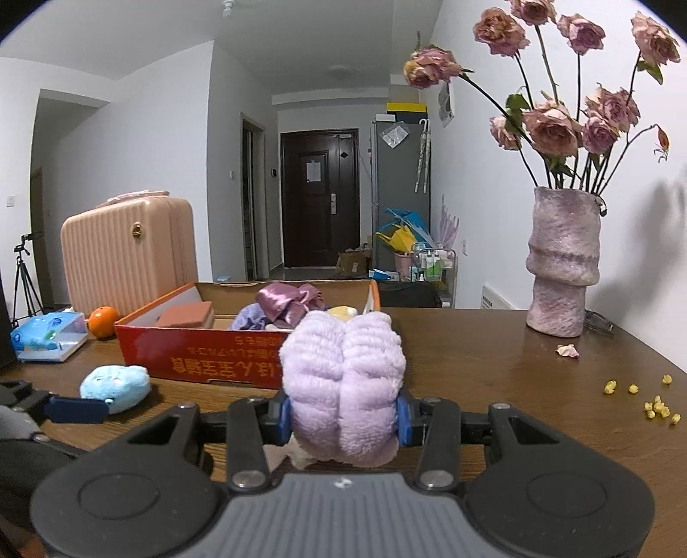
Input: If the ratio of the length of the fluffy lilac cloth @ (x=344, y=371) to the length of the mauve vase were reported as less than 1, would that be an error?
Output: no
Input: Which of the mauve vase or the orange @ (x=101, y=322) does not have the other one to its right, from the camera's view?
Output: the mauve vase
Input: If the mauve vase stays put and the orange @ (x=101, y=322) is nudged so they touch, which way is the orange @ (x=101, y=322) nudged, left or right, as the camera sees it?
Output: right
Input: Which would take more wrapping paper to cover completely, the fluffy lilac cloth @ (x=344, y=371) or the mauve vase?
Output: the mauve vase
